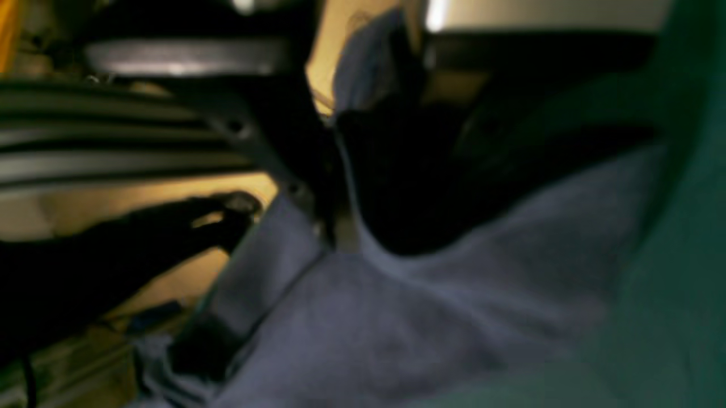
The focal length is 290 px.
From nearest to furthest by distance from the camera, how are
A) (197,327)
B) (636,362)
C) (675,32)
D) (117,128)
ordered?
(675,32), (636,362), (117,128), (197,327)

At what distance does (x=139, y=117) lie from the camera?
0.810 feet

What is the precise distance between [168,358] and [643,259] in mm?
402

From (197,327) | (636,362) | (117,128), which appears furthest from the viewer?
(197,327)

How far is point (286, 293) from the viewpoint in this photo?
0.278m

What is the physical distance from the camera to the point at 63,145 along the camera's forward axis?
0.202 meters

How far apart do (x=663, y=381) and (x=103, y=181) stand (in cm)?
40.4

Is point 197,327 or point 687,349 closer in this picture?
point 687,349

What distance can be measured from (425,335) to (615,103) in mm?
185

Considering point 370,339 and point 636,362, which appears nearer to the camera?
point 636,362

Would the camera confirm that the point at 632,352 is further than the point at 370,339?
No

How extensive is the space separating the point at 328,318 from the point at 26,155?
0.234 m

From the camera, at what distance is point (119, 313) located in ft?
2.985

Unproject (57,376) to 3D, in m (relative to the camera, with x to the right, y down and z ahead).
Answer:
(-0.722, 0.412, 0.694)

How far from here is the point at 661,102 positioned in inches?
5.94

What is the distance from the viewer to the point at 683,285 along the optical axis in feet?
0.517

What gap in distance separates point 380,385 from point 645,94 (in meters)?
0.257

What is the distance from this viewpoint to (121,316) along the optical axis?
90.8 centimetres

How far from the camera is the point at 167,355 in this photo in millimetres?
318

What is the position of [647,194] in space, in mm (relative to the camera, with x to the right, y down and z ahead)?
(147, -4, 159)

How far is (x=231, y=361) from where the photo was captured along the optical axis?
1.038ft

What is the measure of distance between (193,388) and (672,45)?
0.458m

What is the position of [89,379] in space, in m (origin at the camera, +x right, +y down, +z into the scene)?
(-0.675, 0.440, 0.747)
